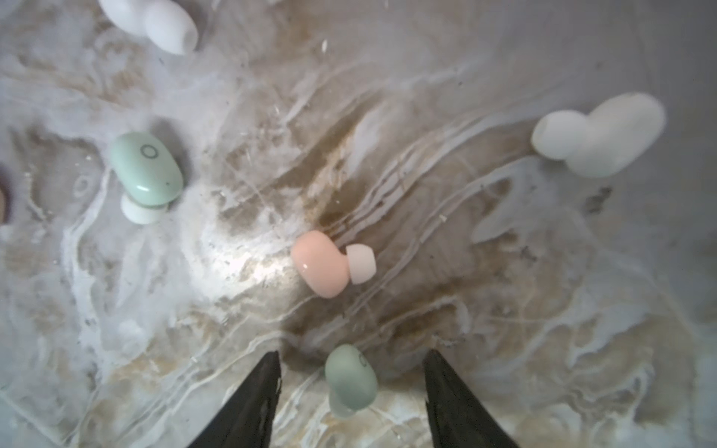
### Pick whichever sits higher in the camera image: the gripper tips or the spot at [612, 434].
The gripper tips are higher in the camera image.

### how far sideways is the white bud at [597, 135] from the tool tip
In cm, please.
About 6.4 centimeters right.

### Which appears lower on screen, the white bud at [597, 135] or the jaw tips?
The jaw tips are lower in the photo.

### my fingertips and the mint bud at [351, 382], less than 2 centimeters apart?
Yes

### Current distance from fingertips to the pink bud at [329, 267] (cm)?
4.1 centimeters from the fingertips.

